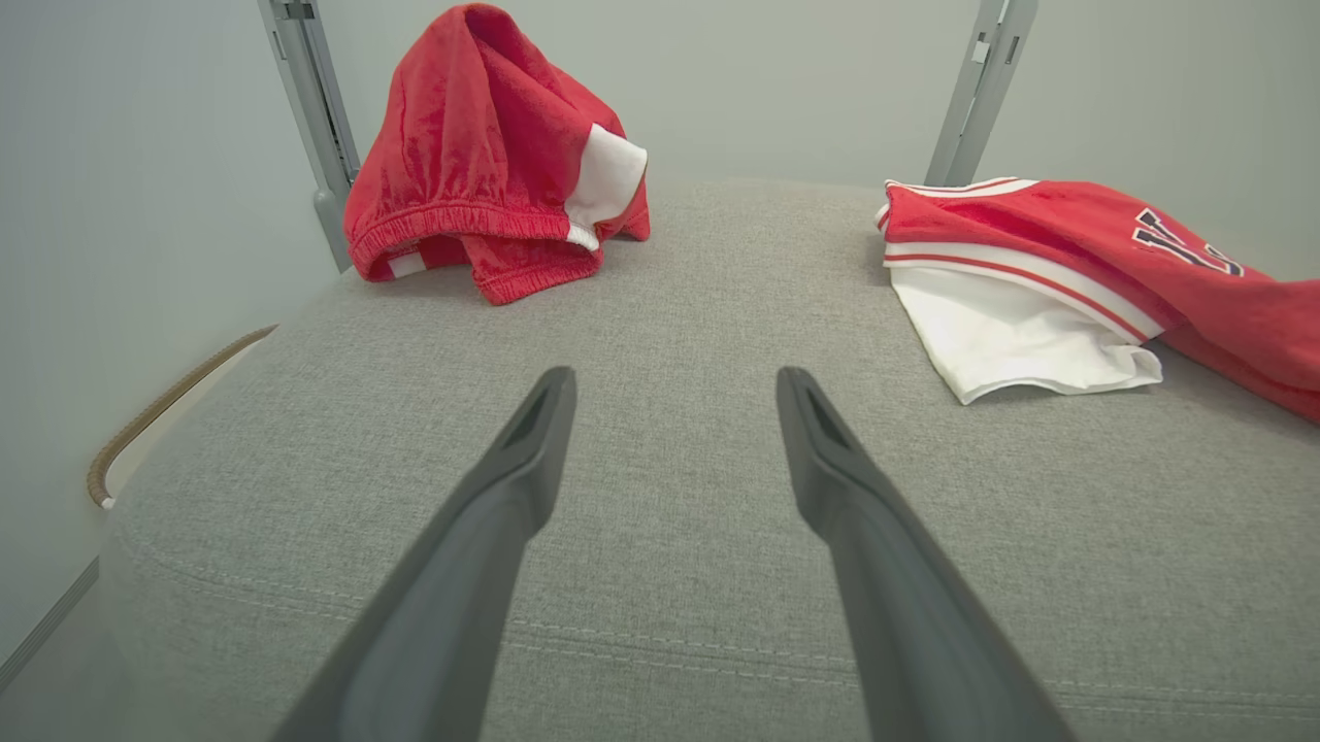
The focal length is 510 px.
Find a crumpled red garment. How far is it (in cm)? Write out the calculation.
Position in the image: (484, 155)
Edge pixels: (379, 133), (646, 184)
Apparent span = sqrt((646 - 379)**2 + (184 - 133)**2) = 272 px
Physical span ~ 15.3 cm
Depth = focal length * physical span / apparent span = 510 * 15.3 / 272 = 28.7 cm
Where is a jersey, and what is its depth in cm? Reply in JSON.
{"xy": [1032, 237], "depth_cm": 28.9}
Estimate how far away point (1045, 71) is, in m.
0.689
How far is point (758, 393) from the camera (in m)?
0.257
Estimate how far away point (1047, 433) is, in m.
0.241
